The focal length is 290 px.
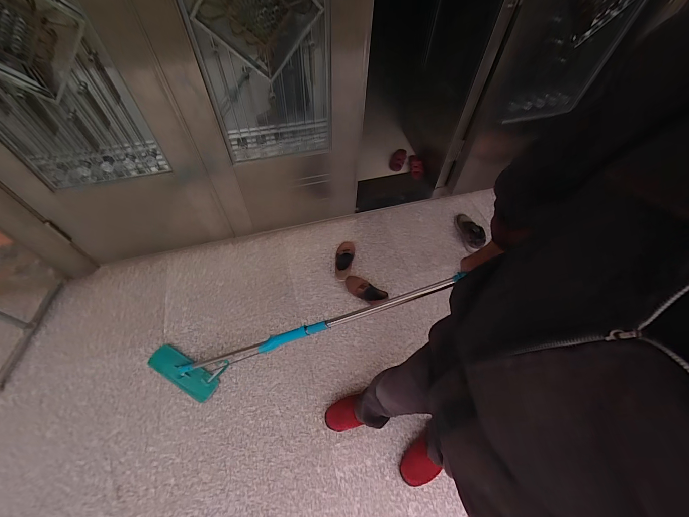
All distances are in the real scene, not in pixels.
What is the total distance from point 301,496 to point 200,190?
49.01 inches

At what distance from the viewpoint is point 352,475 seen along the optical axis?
101.7cm

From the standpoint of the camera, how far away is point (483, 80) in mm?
1396

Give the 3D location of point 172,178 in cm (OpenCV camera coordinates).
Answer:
(-71.2, -32.9, 120.5)

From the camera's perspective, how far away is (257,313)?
1346 millimetres

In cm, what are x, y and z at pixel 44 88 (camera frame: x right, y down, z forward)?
(-89.1, -50.6, 86.6)

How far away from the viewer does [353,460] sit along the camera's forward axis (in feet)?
3.42

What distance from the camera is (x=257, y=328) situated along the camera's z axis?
1.30m

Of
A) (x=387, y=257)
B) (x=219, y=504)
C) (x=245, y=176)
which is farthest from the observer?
(x=387, y=257)

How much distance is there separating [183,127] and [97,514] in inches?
51.54

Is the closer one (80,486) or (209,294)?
(80,486)

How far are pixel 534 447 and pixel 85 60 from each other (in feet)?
4.37

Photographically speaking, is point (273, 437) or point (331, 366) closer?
point (273, 437)

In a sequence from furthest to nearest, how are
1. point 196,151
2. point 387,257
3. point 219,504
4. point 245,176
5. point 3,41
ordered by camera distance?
point 387,257 > point 245,176 > point 196,151 > point 219,504 > point 3,41

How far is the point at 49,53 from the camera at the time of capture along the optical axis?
814mm

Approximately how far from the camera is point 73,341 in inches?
47.65

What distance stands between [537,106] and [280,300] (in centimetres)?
156.9

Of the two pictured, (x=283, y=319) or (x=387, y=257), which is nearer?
(x=283, y=319)

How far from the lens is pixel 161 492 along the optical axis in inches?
38.14

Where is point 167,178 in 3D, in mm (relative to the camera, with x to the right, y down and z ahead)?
(-728, -328, 1201)

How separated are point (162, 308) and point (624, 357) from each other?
1516mm

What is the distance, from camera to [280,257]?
4.961ft

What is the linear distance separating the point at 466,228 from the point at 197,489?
166.0 cm
